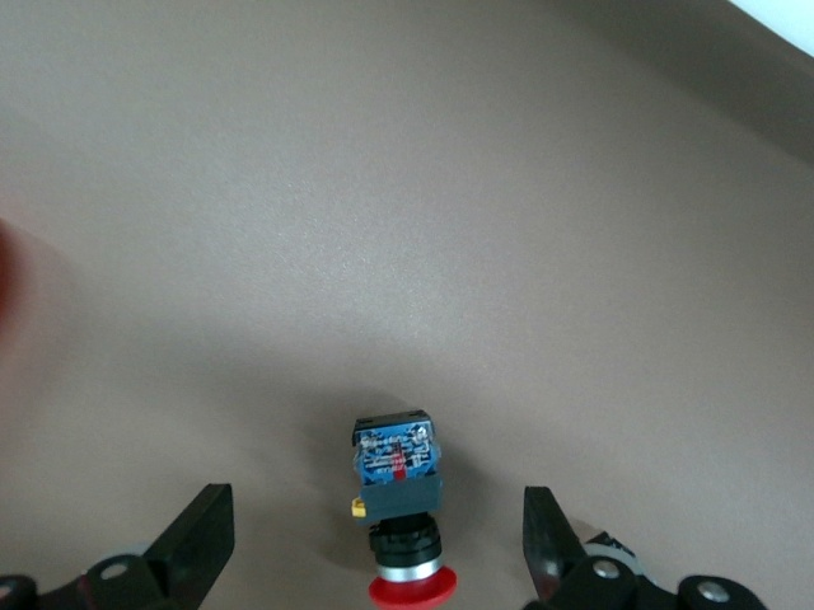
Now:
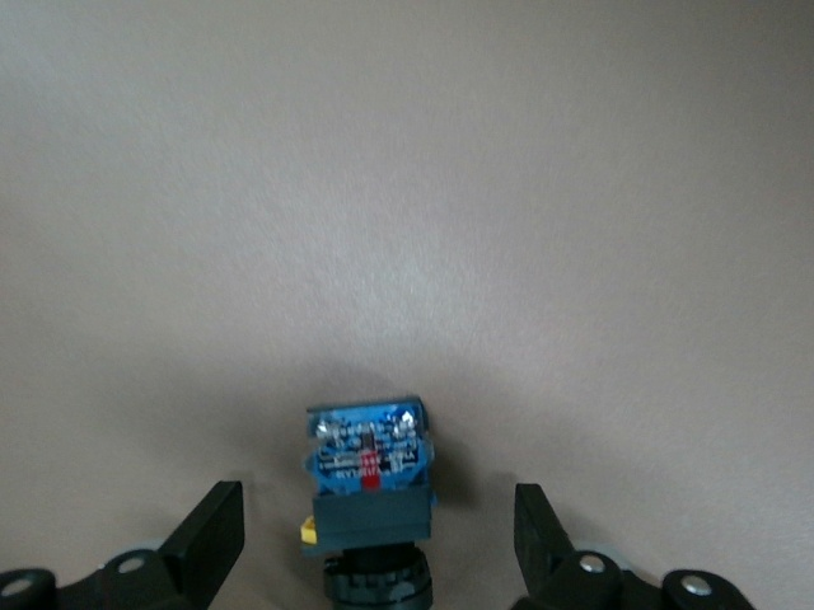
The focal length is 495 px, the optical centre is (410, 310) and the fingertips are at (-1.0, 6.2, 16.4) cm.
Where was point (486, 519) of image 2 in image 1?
[474, 493]
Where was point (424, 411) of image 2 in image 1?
[432, 424]
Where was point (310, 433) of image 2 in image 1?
[356, 443]
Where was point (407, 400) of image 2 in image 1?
[421, 420]
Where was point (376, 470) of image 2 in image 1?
[403, 466]
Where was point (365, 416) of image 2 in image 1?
[394, 431]
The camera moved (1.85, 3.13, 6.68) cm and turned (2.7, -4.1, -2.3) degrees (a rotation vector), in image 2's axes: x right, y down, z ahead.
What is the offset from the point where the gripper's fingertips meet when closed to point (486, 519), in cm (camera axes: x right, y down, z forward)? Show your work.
Same point in image 1: (474, 493)
Lens distortion: small
Without the rotation = (474, 493) rotated by (-2.7, 4.1, 2.3) degrees = (504, 526)
Disparity in x = 504 - 486 = 18 px
Pixels from centre = 504 - 410 = 94 px
Depth = (focal length · move right - pixels from centre · move ahead) / disparity = (495 · 1.85 - 94 · 6.68) / 18 = (915.75 - 627.92) / 18 = 287.83 / 18 = 16.0 cm
Right of the camera = (x - centre x) · depth / focal length = (486 - 410) · 16.0 / 495 = 2.5 cm
Down from the camera = (y - centre y) · depth / focal length = (519 - 310) · 16.0 / 495 = 6.8 cm
From the fingertips = (right, down, depth) - fingertips = (2.5, 6.8, 16.0) - (-1.0, 6.2, 16.4) = (3.5, 0.6, -0.4) cm
Between the fingers? maybe
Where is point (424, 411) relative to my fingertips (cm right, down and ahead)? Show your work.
Same point in image 1: (432, 424)
Lens distortion: small
Without the rotation = (432, 424) rotated by (-2.7, 4.1, 2.3) degrees = (463, 451)
Disparity in y = 451 - 411 = 40 px
Pixels from centre = 451 - 310 = 141 px
Depth = (focal length · move down - pixels from centre · move ahead) / disparity = (495 · 3.13 - 141 · 6.68) / 40 = (1549.35 - 941.88) / 40 = 607.47 / 40 = 15.2 cm
Right of the camera = (x - centre x) · depth / focal length = (424 - 410) · 15.2 / 495 = 0.4 cm
Down from the camera = (y - centre y) · depth / focal length = (411 - 310) · 15.2 / 495 = 3.1 cm
From the fingertips = (right, down, depth) - fingertips = (0.4, 3.1, 15.2) - (-1.0, 6.2, 16.4) = (1.4, -3.1, -1.2) cm
Between the fingers? no
